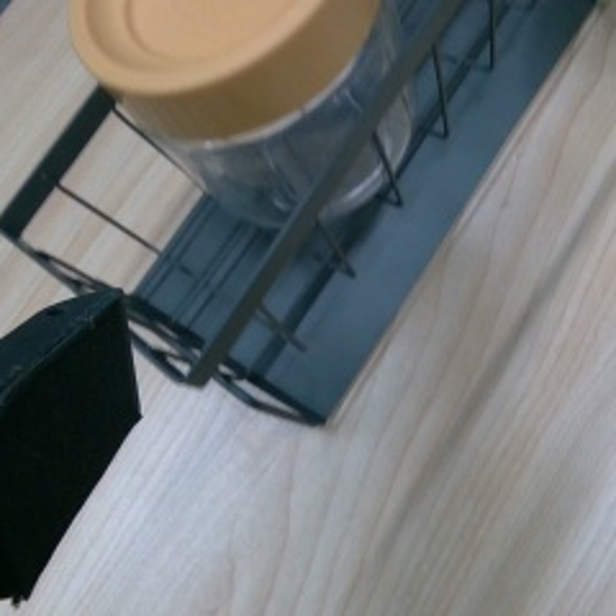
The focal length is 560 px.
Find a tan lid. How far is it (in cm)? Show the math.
Location: (211, 68)
Opposite edges: (88, 69), (345, 69)
Apparent size = 345 - 88 = 257 px
Actual size ~ 6.0 cm
Depth = focal length * actual size / apparent size = 560 * 6.0 / 257 = 13.1 cm
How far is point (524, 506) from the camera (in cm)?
19.8
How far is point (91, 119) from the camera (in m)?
0.172
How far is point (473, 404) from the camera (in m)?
0.213
